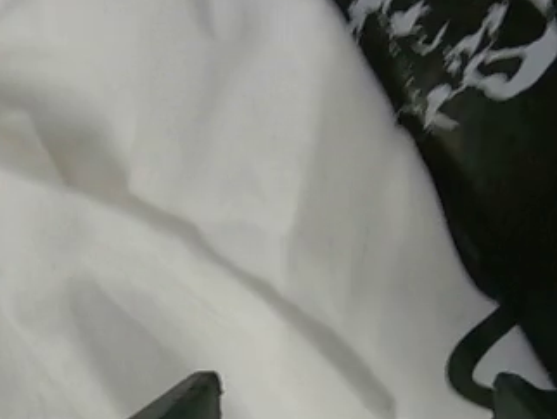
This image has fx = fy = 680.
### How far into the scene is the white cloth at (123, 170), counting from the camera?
Roughly 19.0 centimetres.

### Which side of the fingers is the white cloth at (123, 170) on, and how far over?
Roughly 6.4 centimetres left.

